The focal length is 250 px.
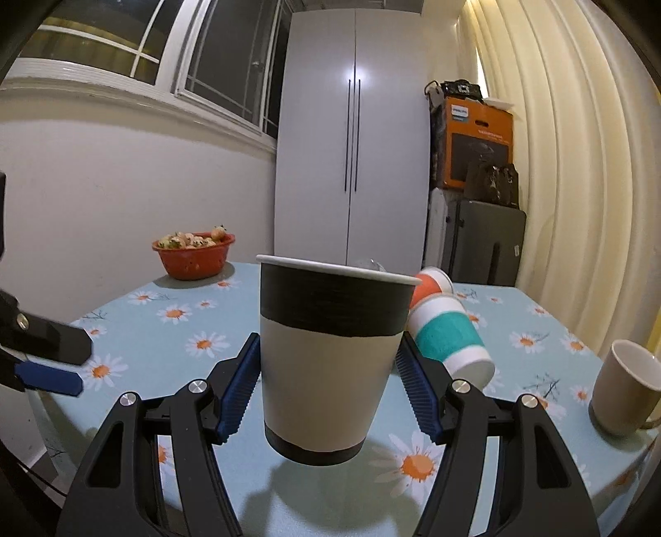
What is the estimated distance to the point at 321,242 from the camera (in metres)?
1.674

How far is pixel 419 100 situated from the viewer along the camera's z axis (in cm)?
129.3

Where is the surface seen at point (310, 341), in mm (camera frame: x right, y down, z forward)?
(-6, 23, 84)

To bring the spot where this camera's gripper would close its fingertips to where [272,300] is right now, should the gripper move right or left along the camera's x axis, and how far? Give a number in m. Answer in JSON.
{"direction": "left", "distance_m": 0.021}

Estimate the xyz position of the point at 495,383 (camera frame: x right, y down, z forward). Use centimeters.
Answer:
(17.3, 11.1, 20.2)

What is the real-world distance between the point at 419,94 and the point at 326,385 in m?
1.818

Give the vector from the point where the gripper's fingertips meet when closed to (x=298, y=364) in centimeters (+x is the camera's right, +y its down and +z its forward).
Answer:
(-1.1, -0.5, -4.3)

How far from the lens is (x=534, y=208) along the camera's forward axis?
0.870 metres

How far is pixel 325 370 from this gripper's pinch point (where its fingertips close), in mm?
45

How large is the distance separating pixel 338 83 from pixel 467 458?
1.865m

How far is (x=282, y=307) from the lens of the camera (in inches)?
3.39

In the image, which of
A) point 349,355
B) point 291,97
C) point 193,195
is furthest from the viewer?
point 291,97

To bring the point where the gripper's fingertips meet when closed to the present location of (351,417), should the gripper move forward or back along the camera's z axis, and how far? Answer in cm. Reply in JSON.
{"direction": "back", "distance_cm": 3.7}

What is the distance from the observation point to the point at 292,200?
1.626 m

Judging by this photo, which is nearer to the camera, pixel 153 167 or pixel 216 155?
pixel 153 167

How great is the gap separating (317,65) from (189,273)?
5.640 feet

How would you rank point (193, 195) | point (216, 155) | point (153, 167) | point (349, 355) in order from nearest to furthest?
1. point (349, 355)
2. point (153, 167)
3. point (193, 195)
4. point (216, 155)

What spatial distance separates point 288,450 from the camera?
9.6 centimetres

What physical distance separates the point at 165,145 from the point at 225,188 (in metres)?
0.445

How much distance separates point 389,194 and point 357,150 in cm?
34.9

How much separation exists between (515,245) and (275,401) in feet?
4.256

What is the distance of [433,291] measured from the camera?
12.21 inches

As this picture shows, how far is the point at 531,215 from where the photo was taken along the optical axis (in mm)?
894

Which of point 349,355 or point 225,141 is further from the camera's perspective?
point 225,141

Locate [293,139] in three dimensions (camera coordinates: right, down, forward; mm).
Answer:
(-225, -905, 1509)

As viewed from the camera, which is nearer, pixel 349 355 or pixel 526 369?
pixel 349 355

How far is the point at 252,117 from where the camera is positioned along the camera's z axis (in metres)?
1.259
